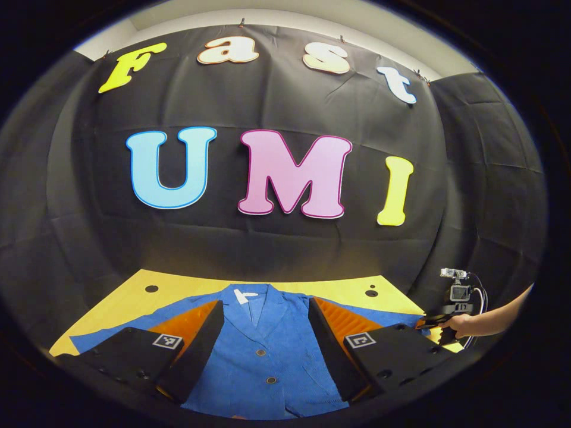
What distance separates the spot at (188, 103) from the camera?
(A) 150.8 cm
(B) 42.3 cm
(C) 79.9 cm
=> B
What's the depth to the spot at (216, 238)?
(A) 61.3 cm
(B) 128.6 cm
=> A
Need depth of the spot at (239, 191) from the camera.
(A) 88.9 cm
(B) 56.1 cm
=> B
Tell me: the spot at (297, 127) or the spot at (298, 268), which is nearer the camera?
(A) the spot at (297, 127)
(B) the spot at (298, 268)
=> A
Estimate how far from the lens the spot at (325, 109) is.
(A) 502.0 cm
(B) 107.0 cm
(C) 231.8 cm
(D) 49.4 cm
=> D
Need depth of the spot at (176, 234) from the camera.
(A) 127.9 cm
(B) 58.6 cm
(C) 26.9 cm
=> B
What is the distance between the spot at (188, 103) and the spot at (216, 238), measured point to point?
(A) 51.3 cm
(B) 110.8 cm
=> A
